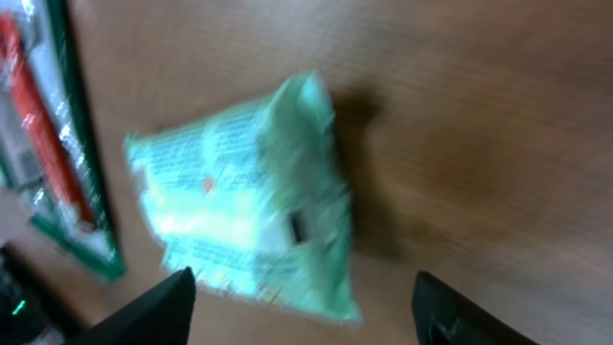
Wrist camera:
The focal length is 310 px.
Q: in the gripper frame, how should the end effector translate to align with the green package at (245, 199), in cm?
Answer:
1.8 left and 2.2 up
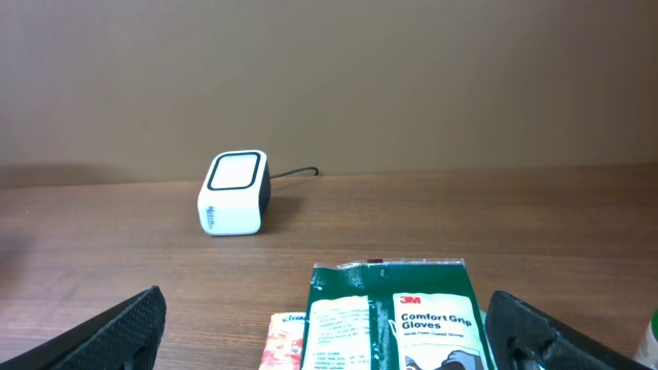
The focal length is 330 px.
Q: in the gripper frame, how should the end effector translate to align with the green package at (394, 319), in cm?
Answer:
5.1 right and 12.4 down
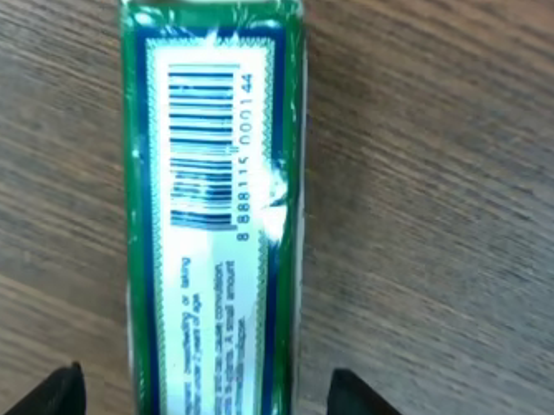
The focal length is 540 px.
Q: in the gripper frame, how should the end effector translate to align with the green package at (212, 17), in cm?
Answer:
0.1 right and 6.3 up
